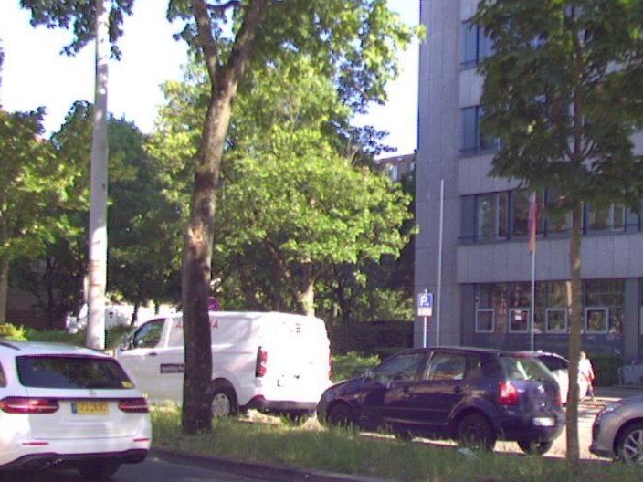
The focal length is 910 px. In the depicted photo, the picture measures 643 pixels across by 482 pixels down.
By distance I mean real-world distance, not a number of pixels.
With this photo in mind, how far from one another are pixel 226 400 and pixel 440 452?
4910 millimetres

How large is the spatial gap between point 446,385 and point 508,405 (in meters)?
1.02

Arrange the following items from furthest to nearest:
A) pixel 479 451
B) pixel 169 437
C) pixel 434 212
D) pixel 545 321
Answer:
pixel 434 212 > pixel 545 321 > pixel 479 451 > pixel 169 437

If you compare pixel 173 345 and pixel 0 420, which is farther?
pixel 173 345

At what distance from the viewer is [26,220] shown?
18.5m

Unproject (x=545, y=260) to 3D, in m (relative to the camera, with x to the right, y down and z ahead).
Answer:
(9.02, 0.78, 36.20)

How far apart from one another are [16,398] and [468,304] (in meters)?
31.9

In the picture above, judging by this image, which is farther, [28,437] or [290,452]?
[290,452]

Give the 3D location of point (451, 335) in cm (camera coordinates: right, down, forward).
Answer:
(575, 405, 3965)

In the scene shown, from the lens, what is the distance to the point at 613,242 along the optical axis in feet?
112

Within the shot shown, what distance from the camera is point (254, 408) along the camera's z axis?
49.4 feet

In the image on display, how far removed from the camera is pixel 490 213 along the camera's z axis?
40429 millimetres

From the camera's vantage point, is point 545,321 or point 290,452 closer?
point 290,452

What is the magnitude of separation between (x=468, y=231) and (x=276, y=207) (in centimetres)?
1261

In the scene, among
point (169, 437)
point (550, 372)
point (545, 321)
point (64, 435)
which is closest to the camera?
point (64, 435)

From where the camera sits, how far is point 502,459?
430 inches

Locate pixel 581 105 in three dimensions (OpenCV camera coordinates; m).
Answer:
(2.76, -1.39, 9.63)

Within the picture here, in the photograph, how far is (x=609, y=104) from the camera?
10.3 m

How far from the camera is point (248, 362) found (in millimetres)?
15186

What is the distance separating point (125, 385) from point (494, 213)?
31155 mm

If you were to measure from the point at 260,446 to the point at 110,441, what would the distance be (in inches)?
154

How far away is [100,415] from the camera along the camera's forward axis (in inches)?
318

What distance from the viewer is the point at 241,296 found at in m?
72.9
